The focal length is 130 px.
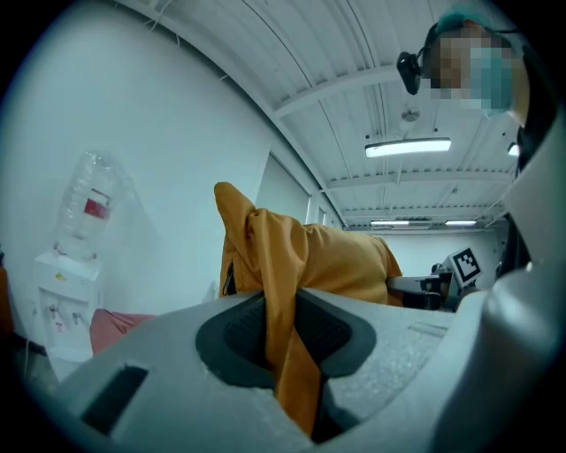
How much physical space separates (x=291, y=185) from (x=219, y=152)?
4.772 feet

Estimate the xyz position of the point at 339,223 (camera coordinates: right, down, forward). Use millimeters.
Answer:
(1906, -3, 4383)

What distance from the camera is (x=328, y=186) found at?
2921mm

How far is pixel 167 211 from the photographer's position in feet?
2.40

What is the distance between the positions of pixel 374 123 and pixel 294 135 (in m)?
1.14

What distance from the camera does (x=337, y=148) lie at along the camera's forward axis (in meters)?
1.95

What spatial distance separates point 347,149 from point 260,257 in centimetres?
246.1

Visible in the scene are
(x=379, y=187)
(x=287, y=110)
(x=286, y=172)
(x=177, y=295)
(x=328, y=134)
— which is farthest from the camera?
(x=379, y=187)

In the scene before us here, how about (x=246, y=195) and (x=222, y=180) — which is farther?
(x=246, y=195)

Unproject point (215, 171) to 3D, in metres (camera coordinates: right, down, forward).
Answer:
(-0.582, -0.447, 1.023)

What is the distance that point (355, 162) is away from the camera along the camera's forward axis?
2.15 m

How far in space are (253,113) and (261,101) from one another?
0.19 metres

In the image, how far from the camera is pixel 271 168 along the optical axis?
6.167 ft

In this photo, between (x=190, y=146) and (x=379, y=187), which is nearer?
(x=190, y=146)

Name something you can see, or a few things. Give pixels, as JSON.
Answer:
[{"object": "slatted ceiling", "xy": [309, 54]}]

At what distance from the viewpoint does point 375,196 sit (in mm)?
3028

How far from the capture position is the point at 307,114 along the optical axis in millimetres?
1488

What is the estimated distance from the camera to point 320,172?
105.32 inches
